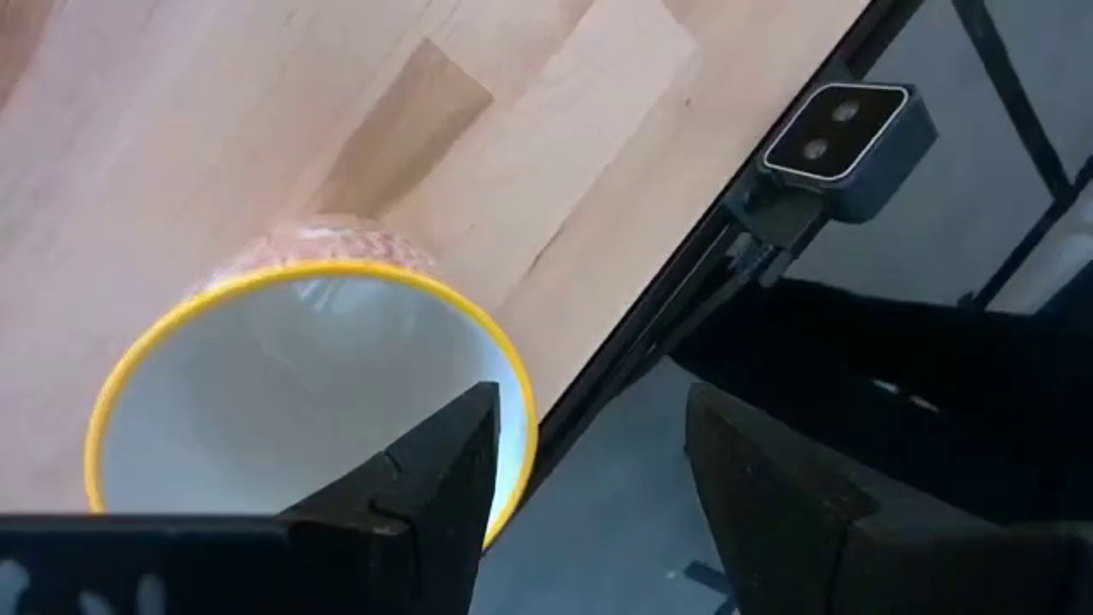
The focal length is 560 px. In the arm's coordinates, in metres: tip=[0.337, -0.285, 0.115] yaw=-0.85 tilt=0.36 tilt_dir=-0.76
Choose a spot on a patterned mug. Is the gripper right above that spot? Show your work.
Patterned mug: pixel (308, 410)
Where the gripper would land: (467, 270)
Gap right in the picture ≈ -0.065 m
Gap up in the picture ≈ -0.050 m
Picture right, in the arm's axes = (cos(yaw), sin(yaw)) = (cos(-0.85), sin(-0.85)) = (0.660, -0.751)
Picture up, in the arm's axes = (-sin(yaw), cos(yaw)) = (0.751, 0.660)
Move = gap right · picture right + gap up · picture up = -0.065 · (0.660, -0.751) + (-0.050) · (0.751, 0.660) = (-0.080, 0.016) m
Target = tip + move = (0.337, -0.285) + (-0.080, 0.016) = (0.257, -0.269) m
Length of the move = √((-0.080)² + 0.016²) = 0.082 m
Lined up (within 0.02 m)? 0.082 ≥ 0.02, so no
